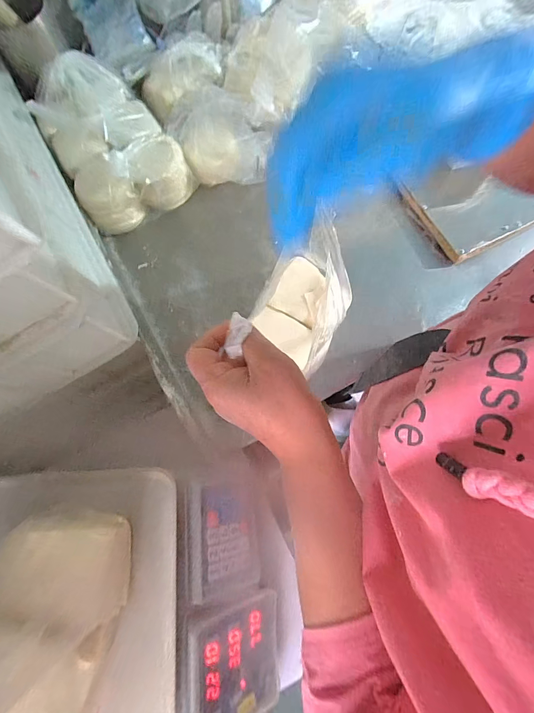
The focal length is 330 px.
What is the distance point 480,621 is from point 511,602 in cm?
1.5

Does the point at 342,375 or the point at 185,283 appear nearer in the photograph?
the point at 342,375

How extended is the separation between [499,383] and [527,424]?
2.1 cm

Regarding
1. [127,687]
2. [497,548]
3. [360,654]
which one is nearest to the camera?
[497,548]

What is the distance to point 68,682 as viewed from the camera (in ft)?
0.946

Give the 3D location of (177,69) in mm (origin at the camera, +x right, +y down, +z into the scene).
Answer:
(-159, -508, 587)

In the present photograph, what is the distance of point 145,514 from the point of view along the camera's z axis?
39.0 cm

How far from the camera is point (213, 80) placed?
23.73 inches

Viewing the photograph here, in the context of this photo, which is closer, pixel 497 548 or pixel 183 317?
pixel 497 548

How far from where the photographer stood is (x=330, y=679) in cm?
19.8

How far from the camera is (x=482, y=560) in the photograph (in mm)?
135

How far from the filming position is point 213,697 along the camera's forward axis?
1.178 ft

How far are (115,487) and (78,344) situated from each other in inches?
6.87

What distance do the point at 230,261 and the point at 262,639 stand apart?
53.9 cm

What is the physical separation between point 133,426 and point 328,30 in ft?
2.747

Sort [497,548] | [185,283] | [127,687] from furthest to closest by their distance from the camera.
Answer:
[185,283]
[127,687]
[497,548]

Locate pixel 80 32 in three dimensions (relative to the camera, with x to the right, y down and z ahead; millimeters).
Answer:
(-338, -587, 599)

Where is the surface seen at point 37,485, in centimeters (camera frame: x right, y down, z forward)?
(-26.9, 15.1, 38.8)

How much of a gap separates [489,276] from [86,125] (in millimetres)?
683

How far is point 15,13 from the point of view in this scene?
521 millimetres

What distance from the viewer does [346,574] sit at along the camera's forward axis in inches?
8.37

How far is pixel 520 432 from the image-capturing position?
150 millimetres
